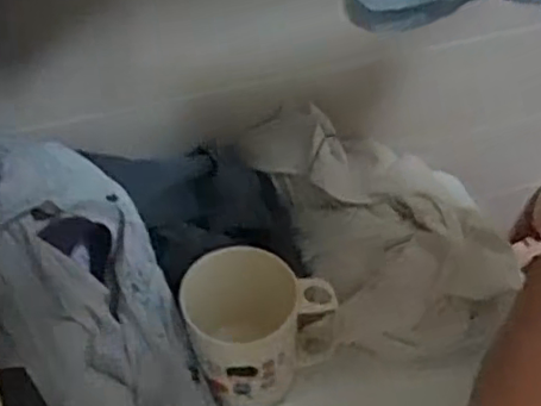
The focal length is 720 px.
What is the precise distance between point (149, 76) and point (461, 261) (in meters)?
0.271

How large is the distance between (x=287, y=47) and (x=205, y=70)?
0.065 meters

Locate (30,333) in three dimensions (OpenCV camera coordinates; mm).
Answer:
(-144, 78, 431)

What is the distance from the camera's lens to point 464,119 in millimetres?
660

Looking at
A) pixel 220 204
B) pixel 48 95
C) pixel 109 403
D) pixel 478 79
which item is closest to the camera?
pixel 109 403

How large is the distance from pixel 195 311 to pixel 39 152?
17.0 cm

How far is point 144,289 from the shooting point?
1.598 feet

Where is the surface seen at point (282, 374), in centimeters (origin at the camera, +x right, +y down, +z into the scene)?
(0.8, 12.0, 52.3)

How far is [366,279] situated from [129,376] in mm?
187

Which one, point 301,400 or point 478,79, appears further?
point 478,79

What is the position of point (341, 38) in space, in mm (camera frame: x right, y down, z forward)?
(55, -127, 549)

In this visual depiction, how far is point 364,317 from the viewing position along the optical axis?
0.555 metres

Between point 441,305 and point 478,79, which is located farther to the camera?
point 478,79

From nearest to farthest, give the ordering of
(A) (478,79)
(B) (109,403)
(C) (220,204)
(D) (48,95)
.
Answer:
(B) (109,403) < (D) (48,95) < (C) (220,204) < (A) (478,79)

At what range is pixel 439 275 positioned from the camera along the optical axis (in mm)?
551

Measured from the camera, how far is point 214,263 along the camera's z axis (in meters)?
0.532

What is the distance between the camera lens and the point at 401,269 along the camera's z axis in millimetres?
547

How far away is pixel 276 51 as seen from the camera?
0.539 m

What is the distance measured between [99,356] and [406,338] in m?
0.236

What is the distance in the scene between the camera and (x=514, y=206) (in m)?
0.746

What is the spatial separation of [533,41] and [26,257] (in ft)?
1.442

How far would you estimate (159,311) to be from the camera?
0.489 m
